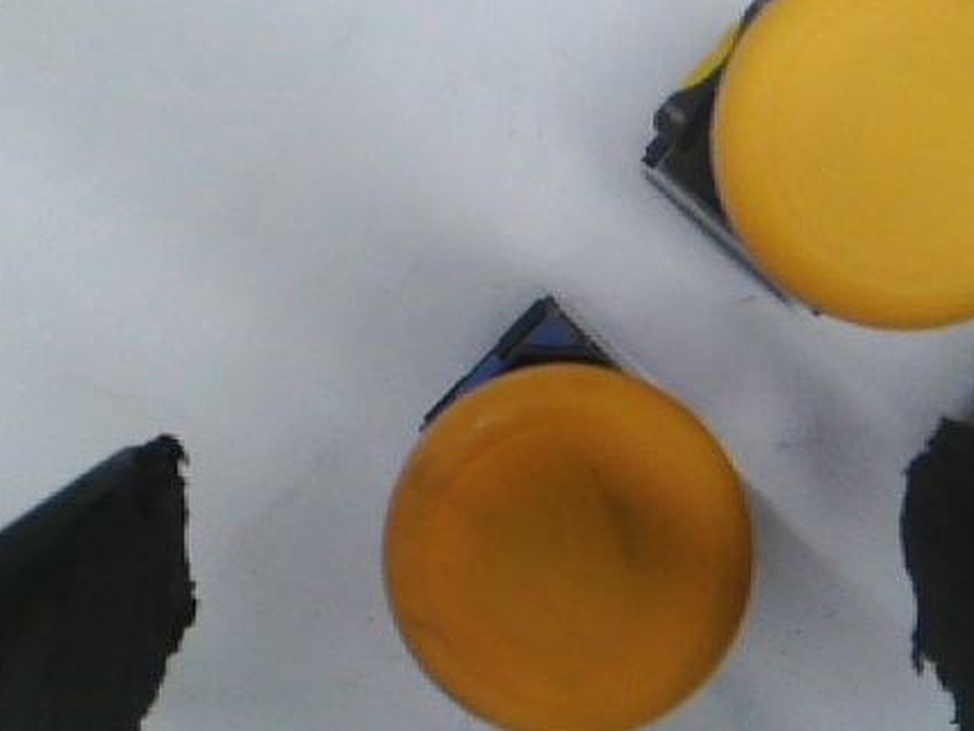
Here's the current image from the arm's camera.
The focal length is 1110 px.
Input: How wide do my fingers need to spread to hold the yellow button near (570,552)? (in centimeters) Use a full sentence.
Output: Side to side, the width of the yellow button near (570,552) is about 3.8cm.
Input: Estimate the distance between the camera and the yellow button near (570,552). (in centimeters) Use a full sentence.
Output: The yellow button near (570,552) has a depth from the camera of 11.3cm.
